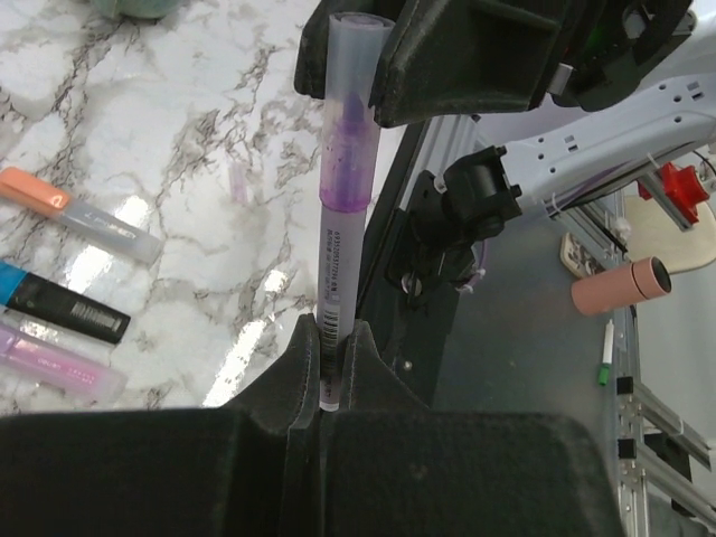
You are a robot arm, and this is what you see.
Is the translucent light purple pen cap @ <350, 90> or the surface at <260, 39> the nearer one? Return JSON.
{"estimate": "translucent light purple pen cap @ <350, 90>"}
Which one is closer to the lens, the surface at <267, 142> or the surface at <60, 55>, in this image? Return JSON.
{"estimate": "surface at <60, 55>"}
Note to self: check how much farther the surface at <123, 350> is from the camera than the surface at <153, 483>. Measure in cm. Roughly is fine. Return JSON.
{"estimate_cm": 30}
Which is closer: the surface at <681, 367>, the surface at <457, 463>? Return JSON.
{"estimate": "surface at <457, 463>"}
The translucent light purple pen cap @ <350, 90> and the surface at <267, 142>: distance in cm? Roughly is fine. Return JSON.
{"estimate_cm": 43}
